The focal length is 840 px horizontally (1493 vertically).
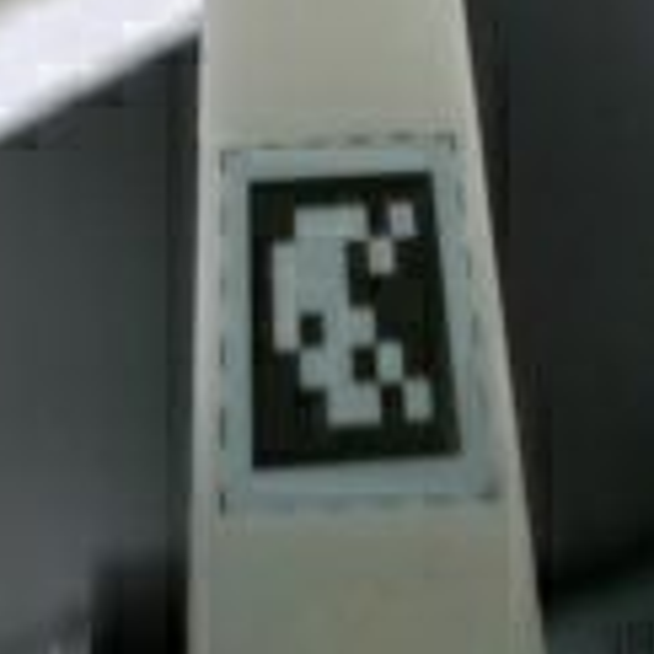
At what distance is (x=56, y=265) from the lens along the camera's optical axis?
0.311 meters

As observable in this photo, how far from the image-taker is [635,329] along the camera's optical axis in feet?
1.271

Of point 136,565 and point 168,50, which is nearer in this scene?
point 168,50

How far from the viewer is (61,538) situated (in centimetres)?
41.4

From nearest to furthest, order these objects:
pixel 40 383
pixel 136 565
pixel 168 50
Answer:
pixel 168 50, pixel 40 383, pixel 136 565

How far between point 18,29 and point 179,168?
0.276 ft

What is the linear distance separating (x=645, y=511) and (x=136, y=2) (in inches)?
14.54

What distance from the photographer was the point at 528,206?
1.088ft

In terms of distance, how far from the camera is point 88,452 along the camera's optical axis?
379 mm

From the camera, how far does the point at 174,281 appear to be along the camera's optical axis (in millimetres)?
325

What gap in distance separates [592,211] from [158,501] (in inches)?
8.36

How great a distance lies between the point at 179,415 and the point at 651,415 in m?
0.235

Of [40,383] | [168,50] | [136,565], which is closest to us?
[168,50]

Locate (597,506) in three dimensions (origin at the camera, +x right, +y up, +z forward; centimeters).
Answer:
(15.0, -5.6, 47.6)

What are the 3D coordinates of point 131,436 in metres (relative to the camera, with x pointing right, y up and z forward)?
(-0.087, -0.028, 0.376)

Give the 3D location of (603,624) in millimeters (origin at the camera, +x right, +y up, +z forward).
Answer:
(168, -102, 523)

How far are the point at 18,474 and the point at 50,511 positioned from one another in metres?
0.024

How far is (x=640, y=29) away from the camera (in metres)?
0.291

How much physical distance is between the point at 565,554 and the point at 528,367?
0.139 m

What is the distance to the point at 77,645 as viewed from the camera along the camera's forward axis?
18.88 inches

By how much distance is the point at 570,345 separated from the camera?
0.387 metres
